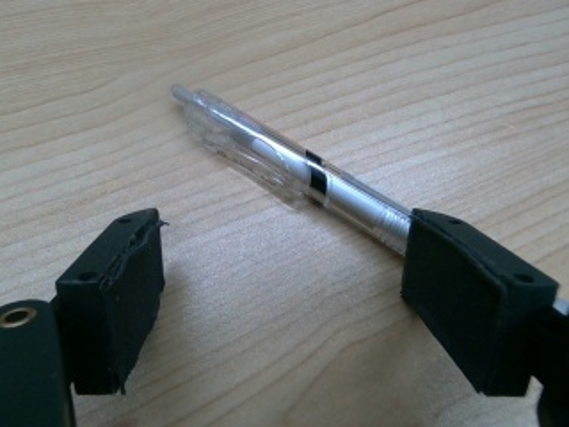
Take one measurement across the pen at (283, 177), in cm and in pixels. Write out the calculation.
True size ≈ 1.7 cm
Edge pixels: (274, 194), (301, 148)
Size in pixels = √((301 - 274)² + (194 - 148)²) = 53 px
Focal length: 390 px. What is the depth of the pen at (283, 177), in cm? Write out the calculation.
Depth = focal length × true size / size in pixels = 390 × 1.7 / 53 = 12.5 cm
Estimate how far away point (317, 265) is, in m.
0.109
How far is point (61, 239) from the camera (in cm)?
11.4
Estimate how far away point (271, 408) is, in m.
0.092
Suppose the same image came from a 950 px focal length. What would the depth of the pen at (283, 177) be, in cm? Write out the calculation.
Depth = focal length × true size / size in pixels = 950 × 1.7 / 53 = 30.5 cm
